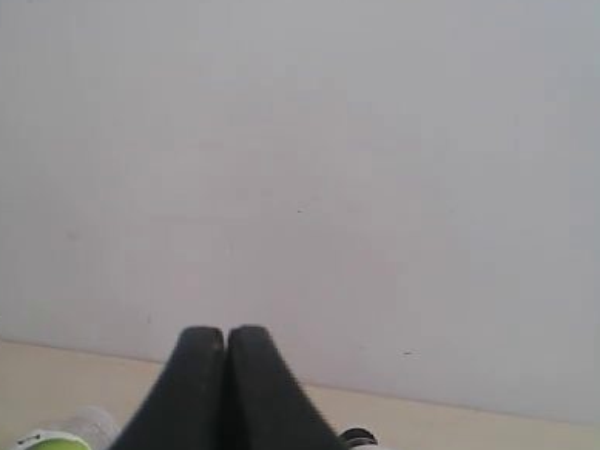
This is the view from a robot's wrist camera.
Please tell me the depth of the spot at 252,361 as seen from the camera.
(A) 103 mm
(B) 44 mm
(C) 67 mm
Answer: A
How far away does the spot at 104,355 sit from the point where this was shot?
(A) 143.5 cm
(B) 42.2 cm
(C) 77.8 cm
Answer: C
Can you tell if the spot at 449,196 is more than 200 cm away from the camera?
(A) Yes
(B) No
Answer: B
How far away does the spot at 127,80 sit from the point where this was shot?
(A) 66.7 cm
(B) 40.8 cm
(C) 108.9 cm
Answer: A
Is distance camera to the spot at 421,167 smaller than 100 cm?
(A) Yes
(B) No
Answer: A
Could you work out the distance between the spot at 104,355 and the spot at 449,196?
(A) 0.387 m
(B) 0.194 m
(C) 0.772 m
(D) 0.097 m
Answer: A
